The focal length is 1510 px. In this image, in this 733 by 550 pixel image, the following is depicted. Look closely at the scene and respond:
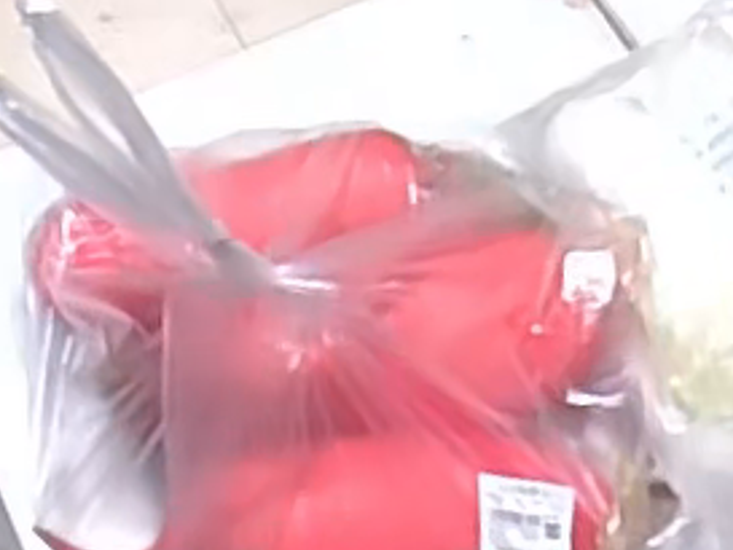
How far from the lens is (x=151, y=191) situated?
477mm

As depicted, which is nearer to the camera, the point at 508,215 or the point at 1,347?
the point at 508,215

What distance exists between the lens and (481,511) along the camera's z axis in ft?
1.780

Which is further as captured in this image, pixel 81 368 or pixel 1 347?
pixel 1 347

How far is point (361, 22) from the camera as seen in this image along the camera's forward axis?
0.731 metres

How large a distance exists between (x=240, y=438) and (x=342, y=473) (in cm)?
3.8

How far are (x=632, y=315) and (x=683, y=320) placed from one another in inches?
0.97

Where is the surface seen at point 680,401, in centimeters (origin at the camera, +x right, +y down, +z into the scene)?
(12.2, 4.9, 59.6)

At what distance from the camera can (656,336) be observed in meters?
0.597

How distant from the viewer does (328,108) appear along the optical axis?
28.04 inches

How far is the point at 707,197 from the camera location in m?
0.613

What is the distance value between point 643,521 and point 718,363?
7.0 centimetres

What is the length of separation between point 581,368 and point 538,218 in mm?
60

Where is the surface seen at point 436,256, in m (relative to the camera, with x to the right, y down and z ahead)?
(0.026, -0.007, 0.567)

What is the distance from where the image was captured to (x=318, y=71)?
0.721 m

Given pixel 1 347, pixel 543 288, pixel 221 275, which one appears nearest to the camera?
pixel 221 275

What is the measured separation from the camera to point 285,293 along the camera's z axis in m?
0.520

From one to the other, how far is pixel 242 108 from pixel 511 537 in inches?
10.60

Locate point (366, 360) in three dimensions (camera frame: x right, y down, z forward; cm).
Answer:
(0.0, 3.0, 53.6)

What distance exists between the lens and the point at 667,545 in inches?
21.79

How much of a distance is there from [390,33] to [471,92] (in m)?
0.054

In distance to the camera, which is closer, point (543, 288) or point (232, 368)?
point (232, 368)

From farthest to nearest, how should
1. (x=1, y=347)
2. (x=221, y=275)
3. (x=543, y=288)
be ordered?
(x=1, y=347), (x=543, y=288), (x=221, y=275)
